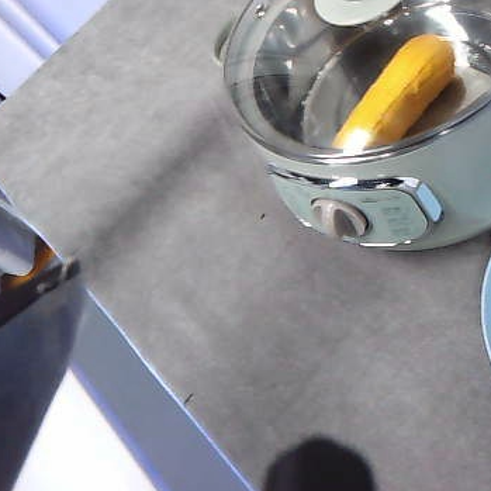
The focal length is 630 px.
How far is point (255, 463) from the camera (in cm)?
43.5
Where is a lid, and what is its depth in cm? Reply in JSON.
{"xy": [400, 21], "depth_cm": 52.2}
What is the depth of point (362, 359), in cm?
44.7
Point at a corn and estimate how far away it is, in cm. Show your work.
Pixel: (418, 71)
Opposite edges: (374, 80), (419, 116)
Apparent size = √((419 - 374)² + (116 - 80)²) = 58 px
Physical size ≈ 4.3 cm
Depth = focal length × physical size / apparent size = 630 × 4.3 / 58 = 46.7 cm
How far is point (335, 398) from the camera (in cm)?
43.9
